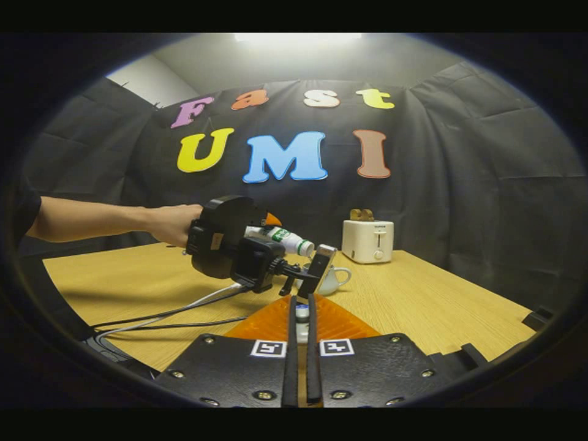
Could you figure out which of pixel (293, 122) and pixel (372, 250) is farther away? Reply in plain English.
pixel (293, 122)

For this image, is the camera closer to pixel (401, 292) or not, when compared with pixel (426, 175)?
Yep.

From where this photo was taken, how far away is pixel (414, 221) in metres? Reply in plain English.
Pixel (414, 221) sits about 0.73 metres away.

